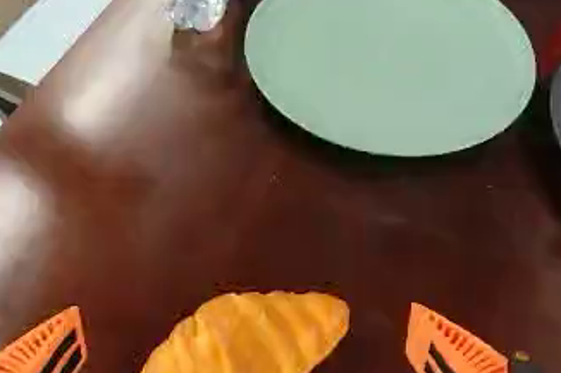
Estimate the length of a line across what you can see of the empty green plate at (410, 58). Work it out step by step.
Real size ≈ 25.5 cm
Edges: (246, 58), (534, 58)
Size in pixels = 534 - 246 = 288 px
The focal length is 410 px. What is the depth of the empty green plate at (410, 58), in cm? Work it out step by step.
Distance from the camera = focal length · real size / size in pixels = 410 · 25.5 / 288 = 36.3 cm
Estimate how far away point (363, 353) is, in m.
0.265
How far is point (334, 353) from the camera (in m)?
0.265
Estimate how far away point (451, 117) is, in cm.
34.6
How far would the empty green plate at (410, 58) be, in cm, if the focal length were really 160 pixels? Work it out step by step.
Distance from the camera = focal length · real size / size in pixels = 160 · 25.5 / 288 = 14.2 cm
